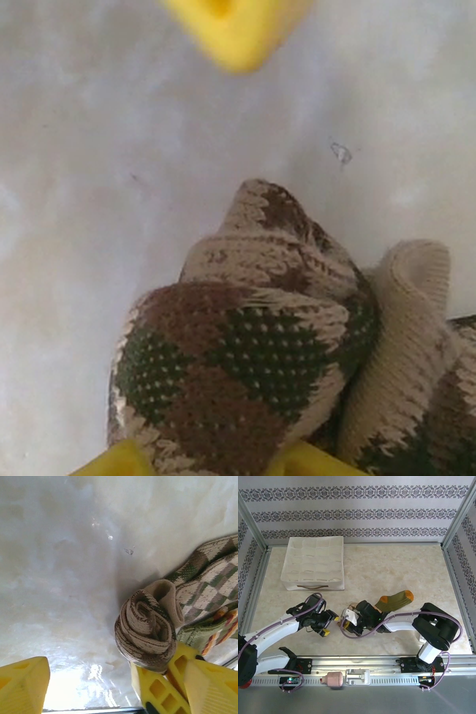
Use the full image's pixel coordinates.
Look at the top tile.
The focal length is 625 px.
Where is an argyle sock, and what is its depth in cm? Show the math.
Location: (238, 361)
Edges: (123, 336), (302, 439)
Apparent span = √((302 − 123)² + (439 − 336)²) = 207 px
Actual span ≈ 2.8 cm
Distance = focal length × actual span / apparent span = 625 × 2.8 / 207 = 8.5 cm
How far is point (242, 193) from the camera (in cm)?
10.6
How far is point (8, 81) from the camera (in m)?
0.157
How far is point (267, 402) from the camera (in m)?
0.078
